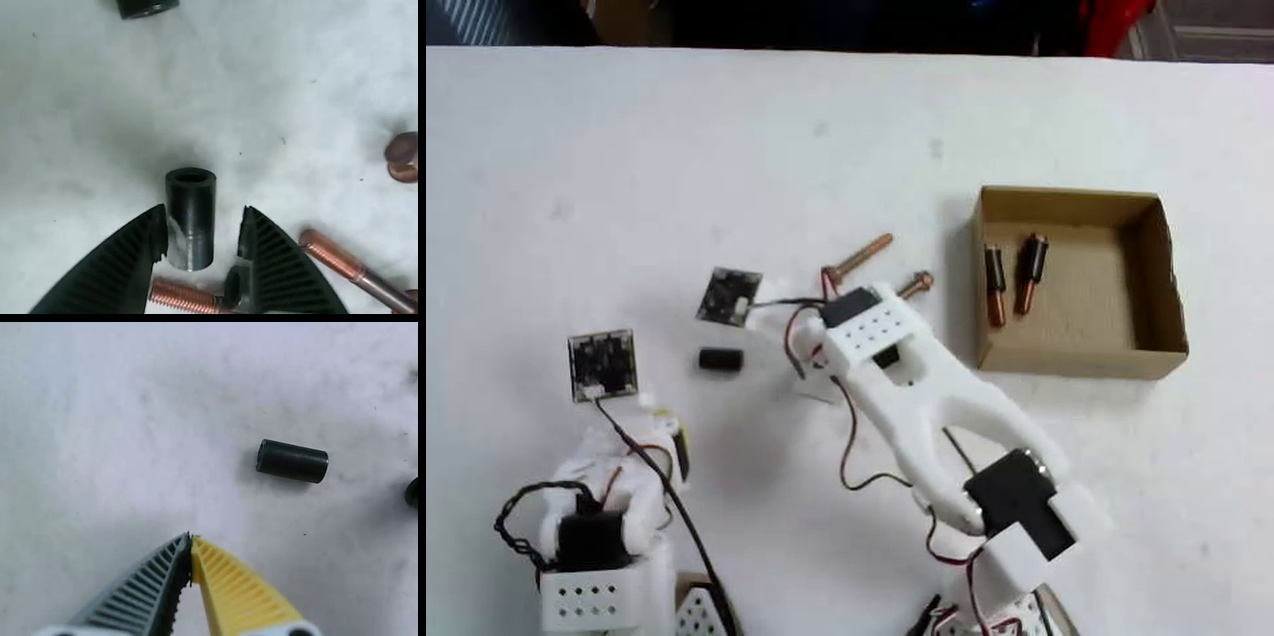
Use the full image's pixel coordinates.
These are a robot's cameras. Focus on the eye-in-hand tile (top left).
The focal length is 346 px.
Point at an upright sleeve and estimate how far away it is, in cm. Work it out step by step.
Pixel: (191, 208)
Edge pixels: (191, 167), (191, 271)
Apparent size = 271 − 167 = 104 px
Actual size ≈ 4.0 cm
Distance = focal length × actual size ÷ apparent size = 346 × 4.0 ÷ 104 = 13.3 cm
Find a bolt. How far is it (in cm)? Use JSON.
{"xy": [182, 296], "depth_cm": 15.6}
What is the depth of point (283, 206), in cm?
15.1
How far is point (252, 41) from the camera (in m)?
0.129
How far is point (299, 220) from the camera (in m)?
0.153
